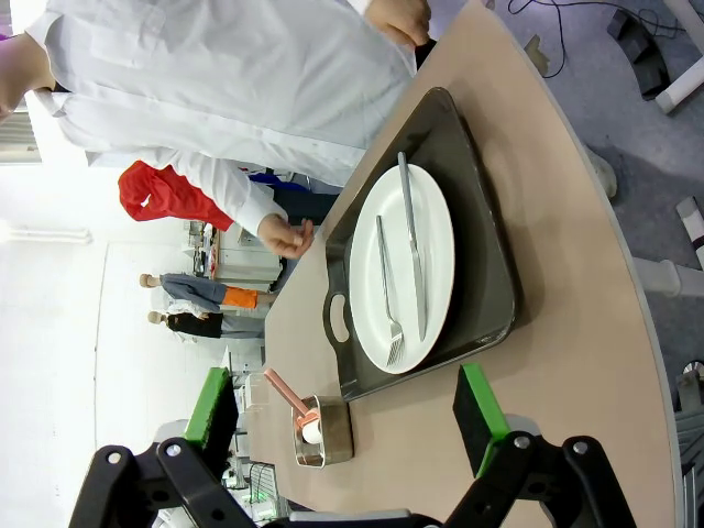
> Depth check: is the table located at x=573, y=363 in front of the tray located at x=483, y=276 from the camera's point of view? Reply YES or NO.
YES
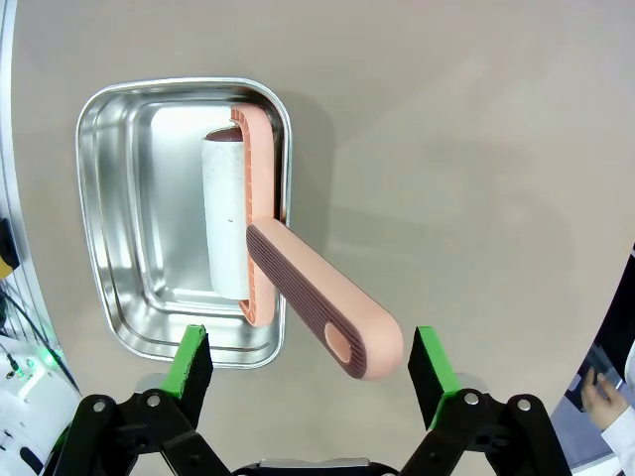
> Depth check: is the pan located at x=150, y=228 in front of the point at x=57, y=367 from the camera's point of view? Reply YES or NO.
YES
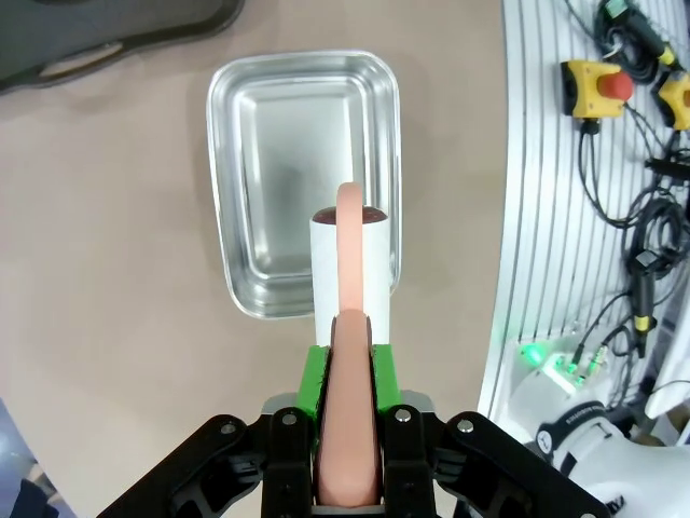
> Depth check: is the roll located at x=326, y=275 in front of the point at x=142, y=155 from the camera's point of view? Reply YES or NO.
YES
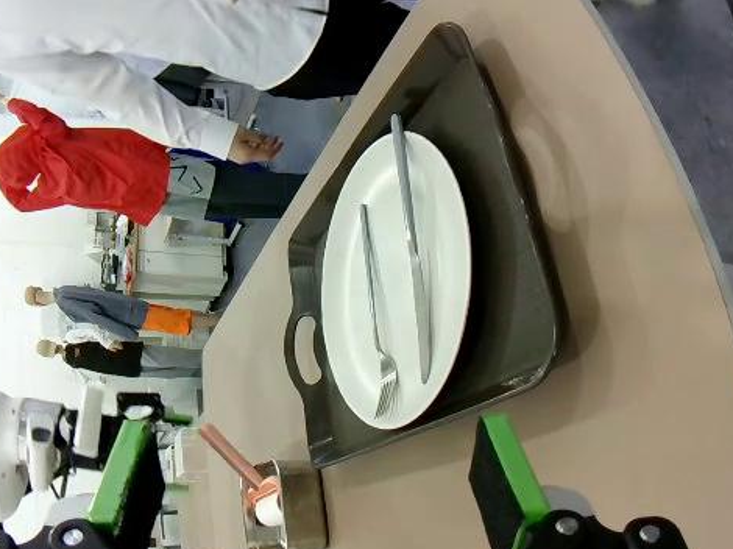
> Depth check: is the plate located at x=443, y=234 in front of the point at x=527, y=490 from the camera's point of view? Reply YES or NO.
NO
